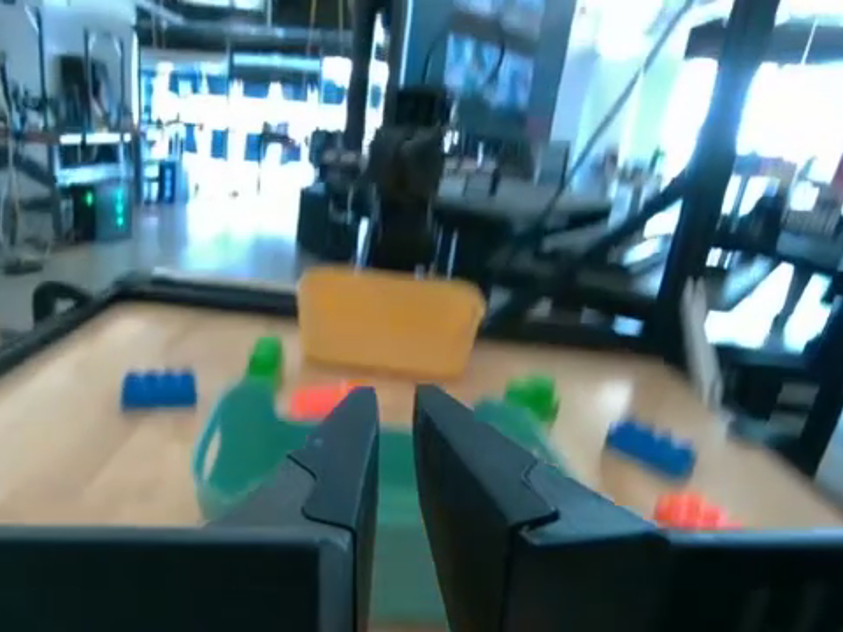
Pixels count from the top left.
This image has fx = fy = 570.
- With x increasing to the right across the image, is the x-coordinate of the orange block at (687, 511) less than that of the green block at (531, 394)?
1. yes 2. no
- 2
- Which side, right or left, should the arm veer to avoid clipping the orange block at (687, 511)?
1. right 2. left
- 2
